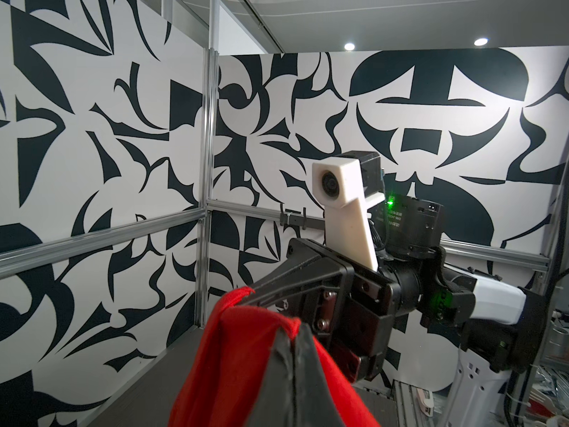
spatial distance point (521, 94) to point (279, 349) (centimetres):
84.0
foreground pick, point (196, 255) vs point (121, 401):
point (121, 401)
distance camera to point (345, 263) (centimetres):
20.2
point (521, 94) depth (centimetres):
57.3
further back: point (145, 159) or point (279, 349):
point (145, 159)
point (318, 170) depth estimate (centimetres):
19.8
